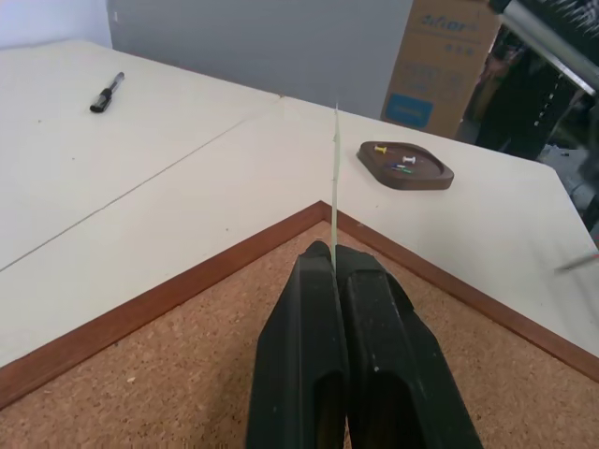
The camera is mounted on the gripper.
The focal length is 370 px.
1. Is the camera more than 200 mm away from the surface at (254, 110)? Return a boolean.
True
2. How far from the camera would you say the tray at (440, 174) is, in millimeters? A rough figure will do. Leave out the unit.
397
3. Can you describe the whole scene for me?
A dark gripper is holding a thin, pale strip upright over a cork board with a reddish-brown frame. The board lies on a white table, along with a pen and a small brown tray of pushpins. A cardboard box stands in the background.
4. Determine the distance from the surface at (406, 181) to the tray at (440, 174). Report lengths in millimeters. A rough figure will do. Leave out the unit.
53
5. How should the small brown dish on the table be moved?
Keep it level and lift it gently so the pins inside don't spill.
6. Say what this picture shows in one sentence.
A black gripper holds a thin, pale stick-like piece above a framed cork board on a white table.
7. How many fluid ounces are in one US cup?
Eight fluid ounces
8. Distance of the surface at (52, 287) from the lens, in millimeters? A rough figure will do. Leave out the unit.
208
